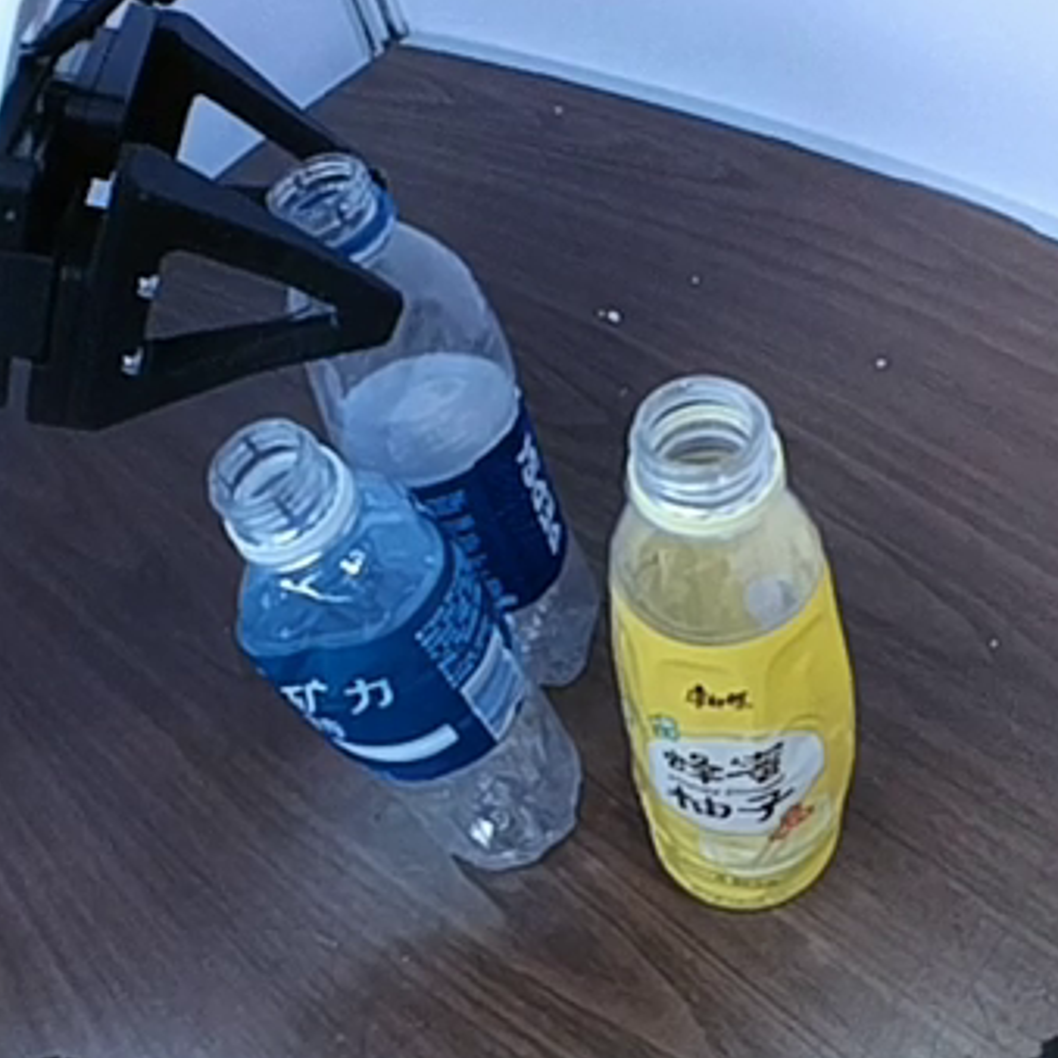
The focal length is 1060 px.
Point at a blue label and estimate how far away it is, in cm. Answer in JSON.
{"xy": [416, 703], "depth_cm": 26.7}
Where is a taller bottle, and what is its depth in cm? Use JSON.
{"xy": [422, 410], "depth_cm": 29.4}
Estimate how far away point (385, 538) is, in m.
0.249
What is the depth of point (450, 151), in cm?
65.2
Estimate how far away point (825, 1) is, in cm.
51.5
